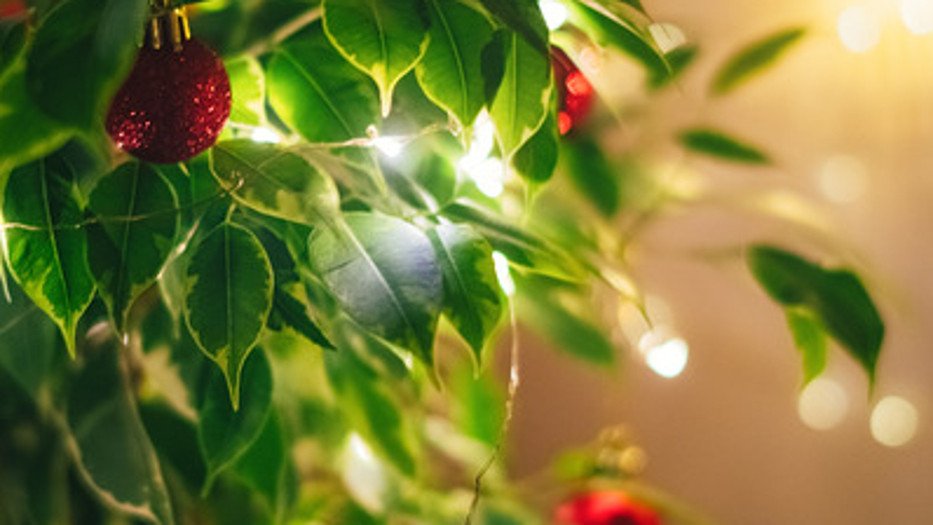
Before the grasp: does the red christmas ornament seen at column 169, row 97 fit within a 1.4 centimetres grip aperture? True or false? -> false
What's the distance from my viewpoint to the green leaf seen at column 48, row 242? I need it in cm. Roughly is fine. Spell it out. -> thirty-nine centimetres
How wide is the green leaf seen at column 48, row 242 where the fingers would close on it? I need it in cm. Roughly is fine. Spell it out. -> two centimetres
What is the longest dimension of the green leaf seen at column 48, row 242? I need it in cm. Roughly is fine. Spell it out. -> five centimetres
